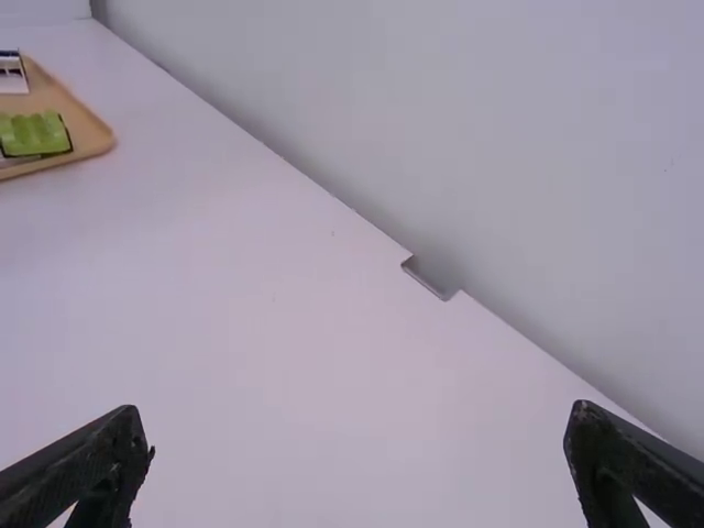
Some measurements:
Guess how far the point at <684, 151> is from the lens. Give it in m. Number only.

0.307

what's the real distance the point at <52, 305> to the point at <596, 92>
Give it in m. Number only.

0.461

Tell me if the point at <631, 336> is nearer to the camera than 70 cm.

Yes.

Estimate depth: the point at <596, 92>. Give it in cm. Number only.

32.6

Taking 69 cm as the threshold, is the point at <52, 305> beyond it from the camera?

No.

